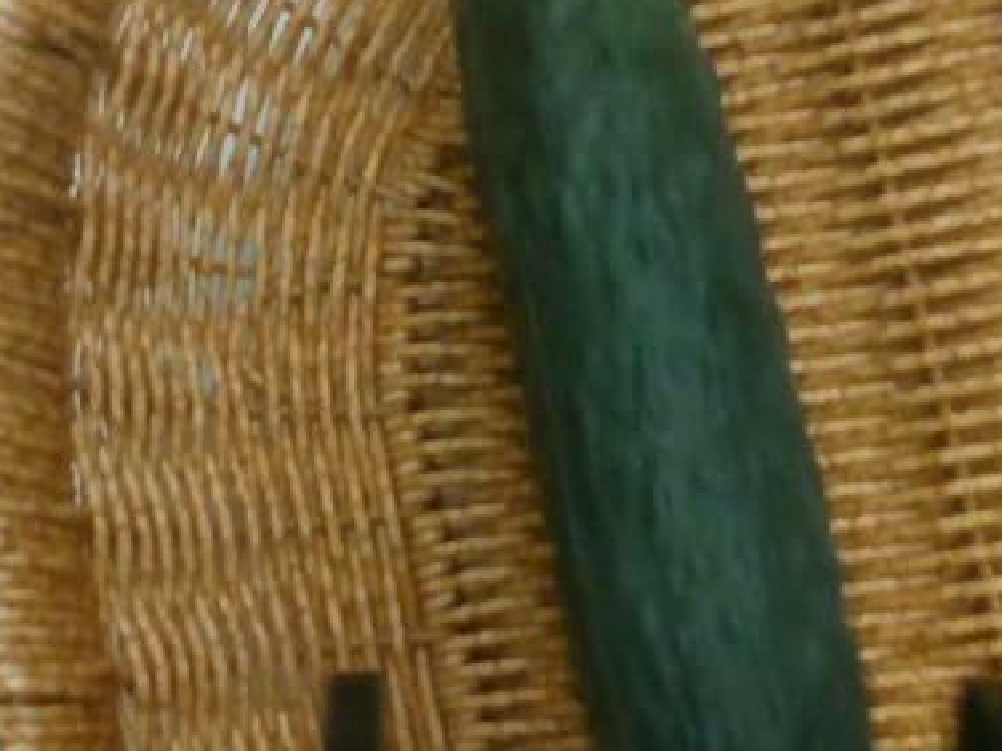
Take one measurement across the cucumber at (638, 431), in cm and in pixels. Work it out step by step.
Actual size: about 3.7 cm
Edge pixels: (540, 455), (791, 394)
Size in pixels = sqrt((791 - 540)^2 + (455 - 394)^2) = 258 px
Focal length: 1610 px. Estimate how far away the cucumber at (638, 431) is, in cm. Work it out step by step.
Distance from the camera = focal length * actual size / size in pixels = 1610 * 3.7 / 258 = 23.1 cm
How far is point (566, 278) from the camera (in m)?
0.230
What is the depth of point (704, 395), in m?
0.223
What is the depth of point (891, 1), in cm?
26.0
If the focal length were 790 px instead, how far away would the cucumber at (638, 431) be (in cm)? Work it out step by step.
Distance from the camera = focal length * actual size / size in pixels = 790 * 3.7 / 258 = 11.3 cm
